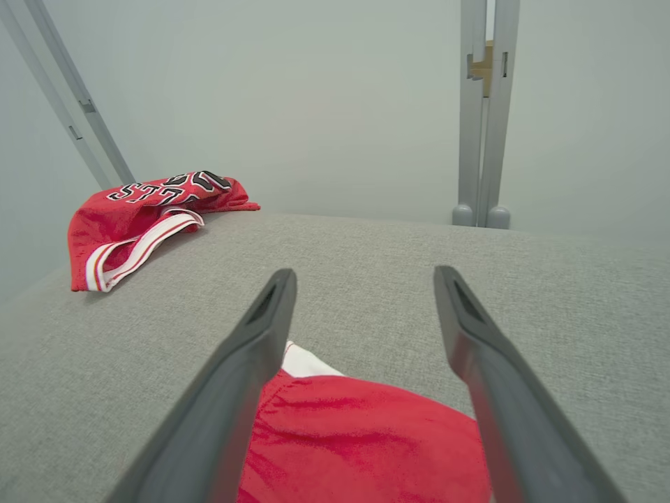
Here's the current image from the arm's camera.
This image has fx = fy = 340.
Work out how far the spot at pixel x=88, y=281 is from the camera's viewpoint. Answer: Roughly 37.4 centimetres
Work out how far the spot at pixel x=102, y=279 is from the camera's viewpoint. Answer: Roughly 38.2 centimetres
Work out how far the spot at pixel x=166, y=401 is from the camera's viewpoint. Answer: Roughly 25.8 centimetres
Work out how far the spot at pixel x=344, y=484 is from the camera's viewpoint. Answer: Roughly 15.5 centimetres
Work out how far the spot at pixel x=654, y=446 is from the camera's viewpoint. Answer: Roughly 17.1 centimetres
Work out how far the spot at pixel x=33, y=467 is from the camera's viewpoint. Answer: Roughly 24.1 centimetres
